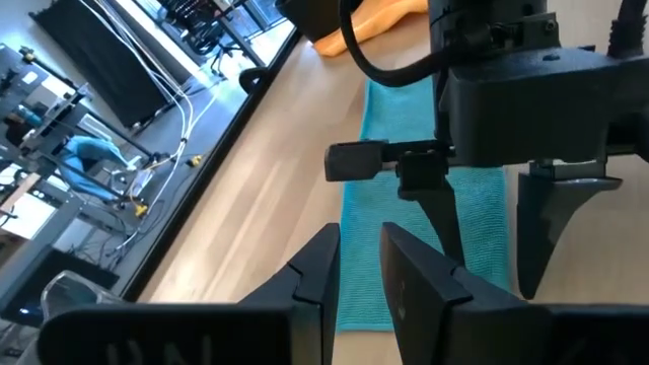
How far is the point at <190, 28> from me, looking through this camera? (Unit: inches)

approx. 93.7 in

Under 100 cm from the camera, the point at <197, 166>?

no

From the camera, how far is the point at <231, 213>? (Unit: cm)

approx. 44.8 cm

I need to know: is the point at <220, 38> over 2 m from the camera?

yes

